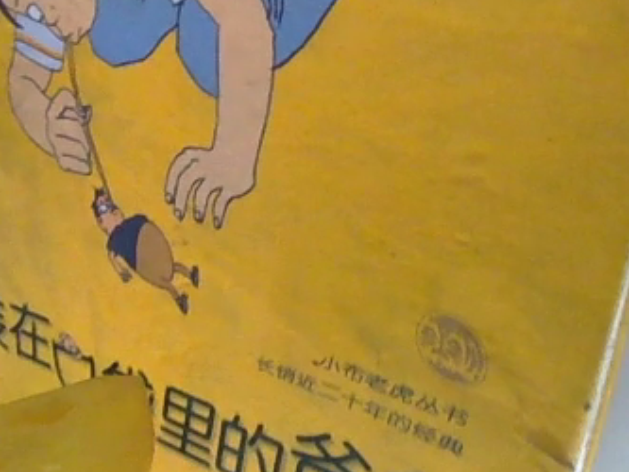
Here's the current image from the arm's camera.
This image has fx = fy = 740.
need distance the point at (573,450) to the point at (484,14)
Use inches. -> The vector from the point at (573,450) to the point at (484,14) has a length of 2.1 inches.
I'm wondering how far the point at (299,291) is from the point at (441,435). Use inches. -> The distance from the point at (441,435) to the point at (299,291) is 1.1 inches.
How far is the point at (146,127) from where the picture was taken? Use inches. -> The camera sees the point at (146,127) at a depth of 4.4 inches.
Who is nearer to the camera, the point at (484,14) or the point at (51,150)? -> Weighing the point at (484,14) against the point at (51,150) for camera distance, the nearer is the point at (484,14).
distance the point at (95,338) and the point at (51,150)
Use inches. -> Straight-line distance, the point at (95,338) to the point at (51,150): 1.4 inches.
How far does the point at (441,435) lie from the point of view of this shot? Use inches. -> Seen from the camera, the point at (441,435) lies at a depth of 4.0 inches.
